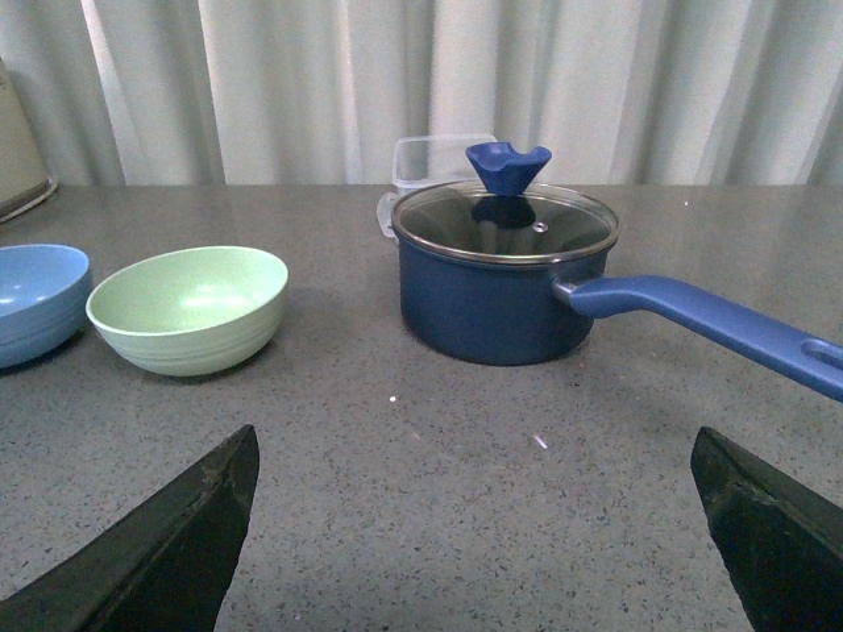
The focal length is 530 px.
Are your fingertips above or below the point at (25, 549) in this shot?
above
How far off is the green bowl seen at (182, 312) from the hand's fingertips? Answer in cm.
38.7
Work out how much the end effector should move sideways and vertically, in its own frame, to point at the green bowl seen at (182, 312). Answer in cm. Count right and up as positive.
[-20.5, -13.8]
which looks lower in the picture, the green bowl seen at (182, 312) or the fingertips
the fingertips
